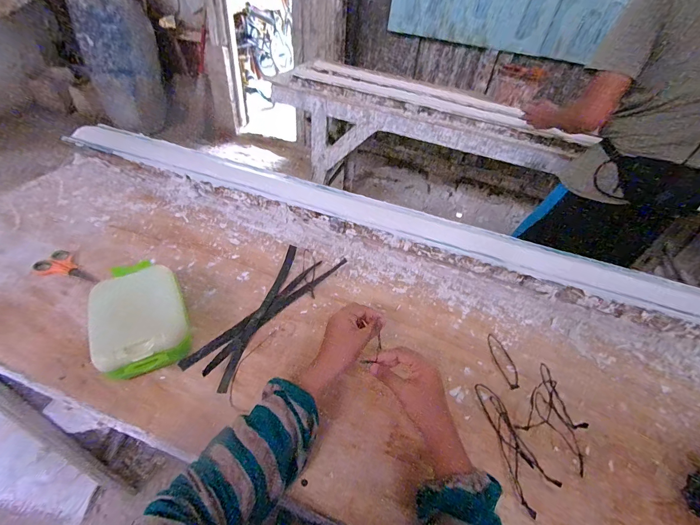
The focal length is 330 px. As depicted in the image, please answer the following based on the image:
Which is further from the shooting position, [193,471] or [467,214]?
[467,214]

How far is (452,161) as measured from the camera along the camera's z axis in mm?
2474

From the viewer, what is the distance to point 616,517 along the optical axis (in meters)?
0.404

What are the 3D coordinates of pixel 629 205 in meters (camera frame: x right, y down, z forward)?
(0.786, -0.160, 0.934)

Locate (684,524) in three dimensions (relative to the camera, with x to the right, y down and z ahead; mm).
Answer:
(404, 317, 402)

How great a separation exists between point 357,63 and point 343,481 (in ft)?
8.060

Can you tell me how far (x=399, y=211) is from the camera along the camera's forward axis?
0.722 metres

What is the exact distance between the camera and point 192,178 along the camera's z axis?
782 mm

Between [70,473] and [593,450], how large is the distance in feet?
4.534

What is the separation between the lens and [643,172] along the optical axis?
0.895 meters

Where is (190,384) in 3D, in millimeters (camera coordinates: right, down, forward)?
(-223, 171, 466)

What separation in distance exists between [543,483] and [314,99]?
1495mm

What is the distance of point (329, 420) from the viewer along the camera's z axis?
0.445 meters

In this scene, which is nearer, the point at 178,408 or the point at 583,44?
the point at 178,408

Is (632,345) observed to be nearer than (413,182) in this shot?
Yes

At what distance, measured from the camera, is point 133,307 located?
0.473 m

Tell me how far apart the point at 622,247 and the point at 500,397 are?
0.792 m

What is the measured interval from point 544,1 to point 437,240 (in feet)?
6.217

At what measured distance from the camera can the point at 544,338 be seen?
590mm

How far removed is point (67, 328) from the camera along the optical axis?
0.507 meters

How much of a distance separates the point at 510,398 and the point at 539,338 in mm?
150

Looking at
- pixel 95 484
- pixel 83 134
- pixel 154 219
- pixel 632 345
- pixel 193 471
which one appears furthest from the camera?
pixel 95 484

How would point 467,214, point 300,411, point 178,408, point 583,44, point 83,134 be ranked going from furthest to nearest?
point 467,214 > point 583,44 > point 83,134 > point 178,408 > point 300,411
